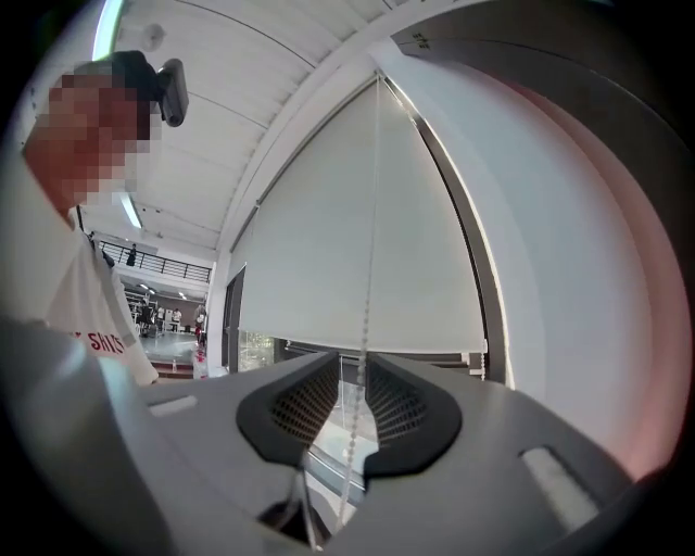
Distance between the surface at (471, 286) and the surface at (207, 198) please
A. 96.8 centimeters
B. 460.7 centimeters
C. 273.9 centimeters
D. 162.9 centimeters
Answer: C
Distance between the surface at (244, 178) and the surface at (432, 265) please
A. 184.5 centimeters
B. 299.5 centimeters
C. 486.3 centimeters
Answer: A
Distance between the surface at (384, 191) and the surface at (274, 210) please
A. 96.5 centimeters
B. 54.4 centimeters
C. 171.0 centimeters
Answer: A
